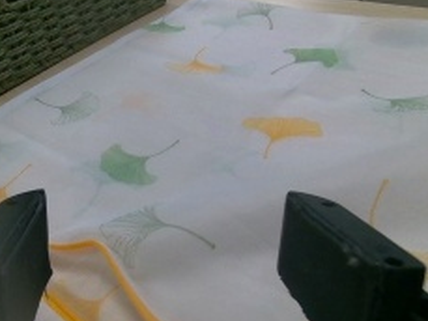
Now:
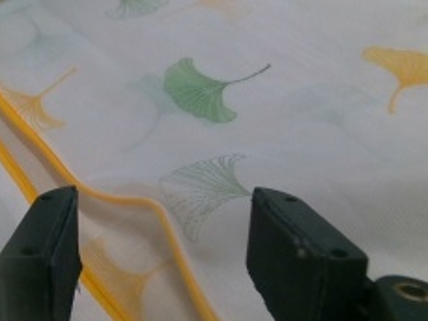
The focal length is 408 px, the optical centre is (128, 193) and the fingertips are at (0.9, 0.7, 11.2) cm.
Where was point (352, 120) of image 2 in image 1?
[239, 167]
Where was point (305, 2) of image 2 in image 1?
[198, 95]
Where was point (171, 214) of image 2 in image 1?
[112, 250]
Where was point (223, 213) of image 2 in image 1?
[149, 242]
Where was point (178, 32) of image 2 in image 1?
[108, 128]
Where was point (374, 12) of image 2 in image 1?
[247, 95]
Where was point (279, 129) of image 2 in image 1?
[188, 182]
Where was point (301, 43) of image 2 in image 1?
[199, 123]
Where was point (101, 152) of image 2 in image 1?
[56, 218]
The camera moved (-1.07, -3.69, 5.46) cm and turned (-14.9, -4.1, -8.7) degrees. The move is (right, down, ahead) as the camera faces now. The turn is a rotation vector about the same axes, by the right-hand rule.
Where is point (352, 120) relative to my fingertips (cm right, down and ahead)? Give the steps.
Same point in image 1: (239, 167)
Lens distortion: small
With the camera's turn undone = (239, 167) rotated by (14.9, 4.1, 8.7) degrees = (289, 76)
Disparity in x = 289 − 352 = -63 px
Pixels from centre = 289 − 128 = 161 px
Depth = (focal length × move right − pixels from centre × move ahead) / disparity = (408 × (-1.07) − 161 × 5.46) / (-63) = (-436.56 − 879.06) / (-63) = -1315.62 / (-63) = 20.9 cm
Right of the camera = (x − centre x) × depth / focal length = (352 − 128) × 20.9 / 408 = 11.5 cm
Down from the camera = (y − centre y) × depth / focal length = (120 − 193) × 20.9 / 408 = -3.7 cm
Offset = (right, down, depth) − fingertips = (11.5, -3.7, 20.9) − (0.9, 0.7, 11.2) = (10.6, -4.4, 9.7) cm
If I closed now, would that point be between the fingertips? no
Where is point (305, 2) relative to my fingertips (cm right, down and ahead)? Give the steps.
Same point in image 1: (198, 95)
Lens distortion: small
With the camera's turn undone = (198, 95) rotated by (14.9, 4.1, 8.7) degrees = (262, -14)
Disparity in x = 262 − 305 = -43 px
Pixels from centre = 262 − 128 = 134 px
Depth = (focal length × move right − pixels from centre × move ahead) / disparity = (408 × (-1.07) − 134 × 5.46) / (-43) = (-436.56 − 731.64) / (-43) = -1168.2 / (-43) = 27.2 cm
Right of the camera ≈ 11.9 cm
Down from the camera ≈ -12.9 cm
Offset = (right, down, depth) − fingertips = (11.9, -12.9, 27.2) − (0.9, 0.7, 11.2) = (11.0, -13.6, 16.0) cm
If I closed now, would that point be between the fingertips? no
